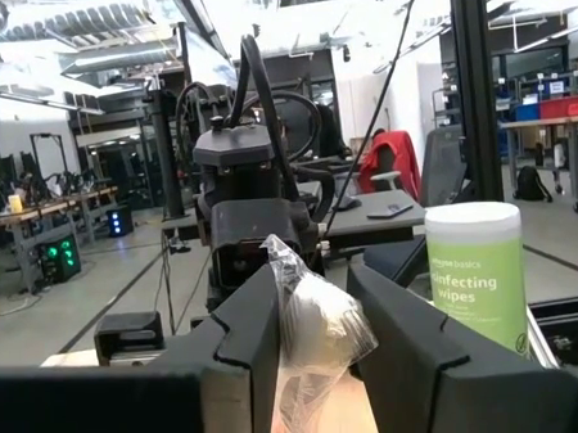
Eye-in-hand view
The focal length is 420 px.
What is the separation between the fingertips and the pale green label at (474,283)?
Around 43.0 cm.
